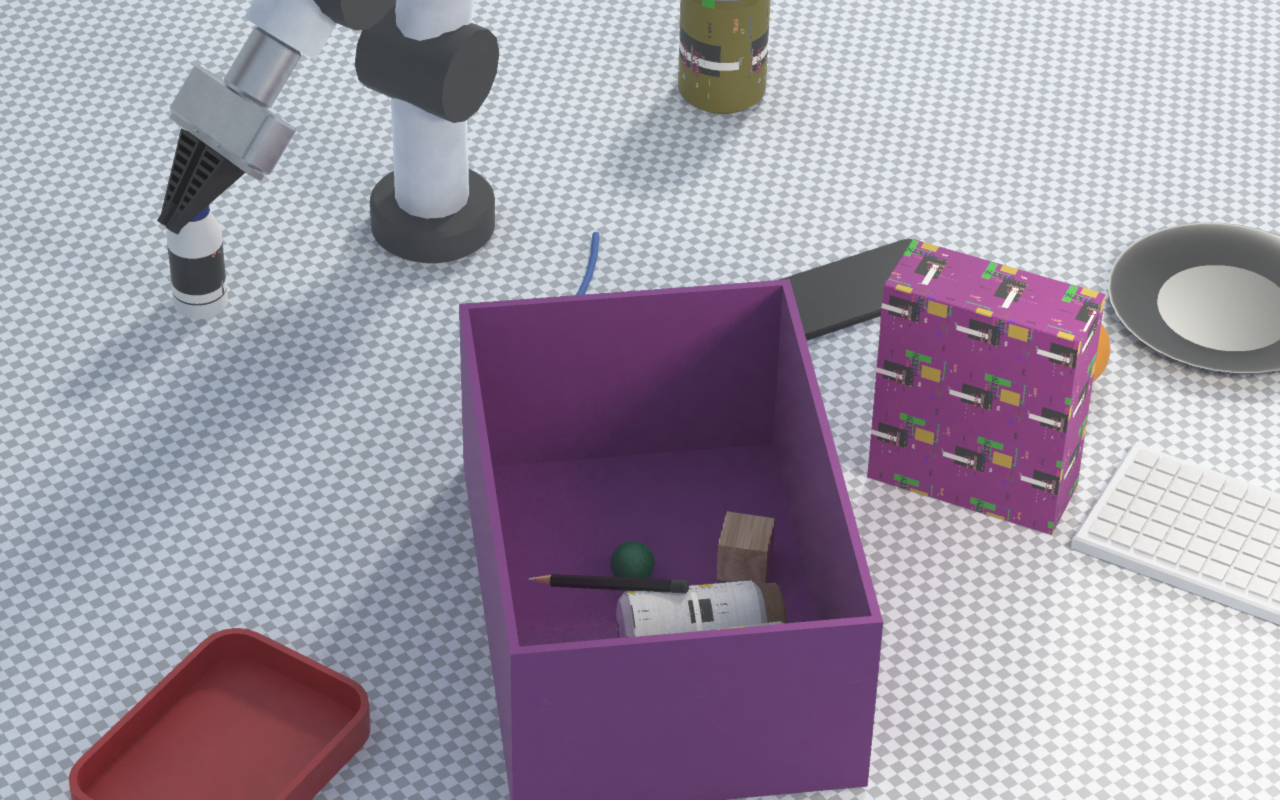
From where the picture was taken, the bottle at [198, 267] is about 2.64 m away.
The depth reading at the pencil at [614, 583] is 2.34 m.
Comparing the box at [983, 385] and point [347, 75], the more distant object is point [347, 75].
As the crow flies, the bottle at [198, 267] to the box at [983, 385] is 0.68 m.
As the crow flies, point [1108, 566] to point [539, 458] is 0.46 m.
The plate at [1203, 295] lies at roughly 2.72 m from the camera.
